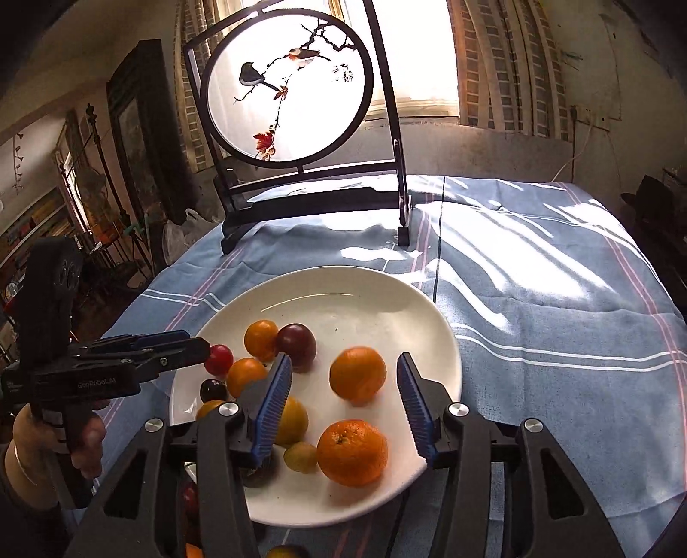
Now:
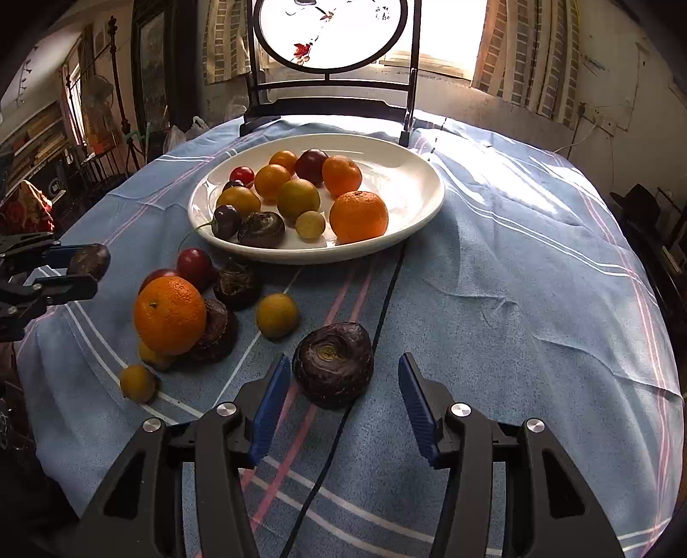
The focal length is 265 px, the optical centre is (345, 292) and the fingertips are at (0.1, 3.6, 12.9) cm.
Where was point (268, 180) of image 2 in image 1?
[242, 385]
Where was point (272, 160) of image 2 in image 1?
[248, 337]
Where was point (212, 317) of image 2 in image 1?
out of view
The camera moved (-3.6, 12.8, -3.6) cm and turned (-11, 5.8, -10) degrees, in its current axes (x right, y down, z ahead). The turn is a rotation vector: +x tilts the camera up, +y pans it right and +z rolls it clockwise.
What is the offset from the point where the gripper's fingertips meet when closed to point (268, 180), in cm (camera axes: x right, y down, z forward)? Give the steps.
Same point in image 1: (242, 385)
Lens distortion: too large to triangulate
Depth by eye ≈ 23.2 cm
Right of the camera ≈ -7.4 cm
Down from the camera ≈ -10.8 cm
Offset = (right, down, depth) − fingertips = (-7.4, -10.8, 23.2) − (0.1, 3.6, 12.9) = (-7.5, -14.4, 10.3) cm
Is that point where the fingertips would close? no
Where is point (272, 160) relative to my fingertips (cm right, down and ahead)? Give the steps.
Same point in image 1: (248, 337)
Lens distortion: too large to triangulate
Depth by eye ≈ 26.4 cm
Right of the camera ≈ -8.2 cm
Down from the camera ≈ -14.9 cm
Offset = (right, down, depth) − fingertips = (-8.2, -14.9, 26.4) − (0.1, 3.6, 12.9) = (-8.3, -18.5, 13.5) cm
Is that point where the fingertips would close? no
